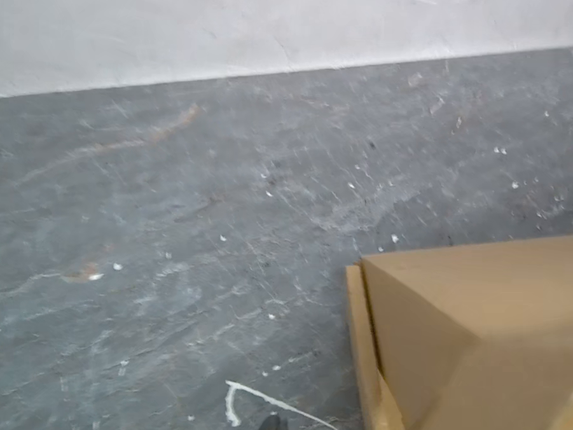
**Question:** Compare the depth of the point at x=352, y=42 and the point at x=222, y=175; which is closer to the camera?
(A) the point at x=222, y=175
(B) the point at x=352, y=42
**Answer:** (A) the point at x=222, y=175

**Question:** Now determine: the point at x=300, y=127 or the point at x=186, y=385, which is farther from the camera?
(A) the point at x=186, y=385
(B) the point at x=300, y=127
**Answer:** (B) the point at x=300, y=127

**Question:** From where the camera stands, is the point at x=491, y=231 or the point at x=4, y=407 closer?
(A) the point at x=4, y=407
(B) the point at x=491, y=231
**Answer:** (A) the point at x=4, y=407

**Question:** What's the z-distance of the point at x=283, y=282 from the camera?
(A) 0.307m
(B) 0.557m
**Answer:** (A) 0.307m

